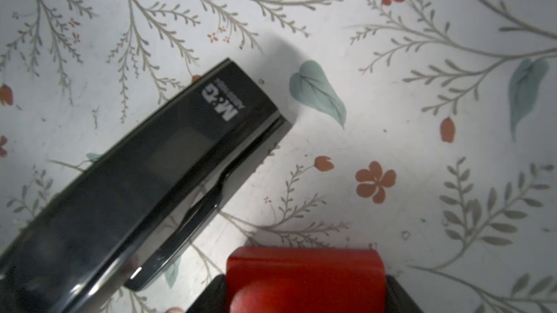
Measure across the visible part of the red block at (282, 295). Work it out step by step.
Actual span ≈ 5.9 cm
Edges: (227, 294), (385, 298)
Span in pixels = √((385 - 227)² + (298 - 294)²) = 158 px
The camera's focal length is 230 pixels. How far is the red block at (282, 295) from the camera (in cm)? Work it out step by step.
Depth = focal length × actual span / span in pixels = 230 × 5.9 / 158 = 8.6 cm
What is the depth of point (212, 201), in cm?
9.6
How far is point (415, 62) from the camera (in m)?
0.099
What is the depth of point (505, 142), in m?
0.094
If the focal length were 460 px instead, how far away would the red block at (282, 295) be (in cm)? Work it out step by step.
Depth = focal length × actual span / span in pixels = 460 × 5.9 / 158 = 17.2 cm
